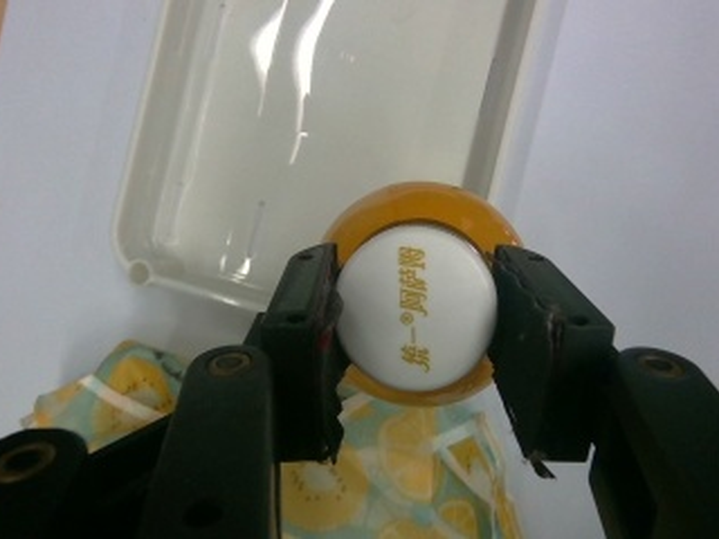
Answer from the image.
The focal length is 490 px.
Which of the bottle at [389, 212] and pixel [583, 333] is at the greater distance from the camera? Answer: The bottle at [389, 212]
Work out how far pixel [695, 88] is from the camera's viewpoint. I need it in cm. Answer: 27.6 centimetres
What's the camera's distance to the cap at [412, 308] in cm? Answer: 9.2 centimetres
